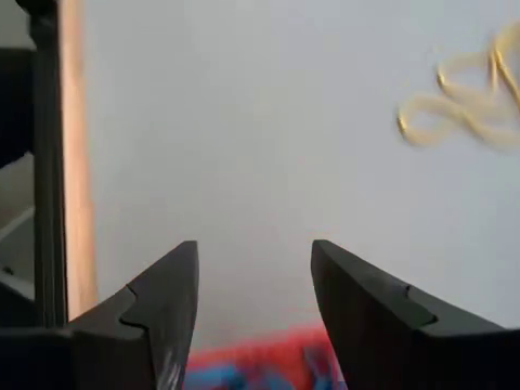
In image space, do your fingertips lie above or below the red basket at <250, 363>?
above
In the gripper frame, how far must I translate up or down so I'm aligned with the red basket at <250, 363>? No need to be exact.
4 inches down
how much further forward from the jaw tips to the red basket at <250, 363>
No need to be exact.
2 inches
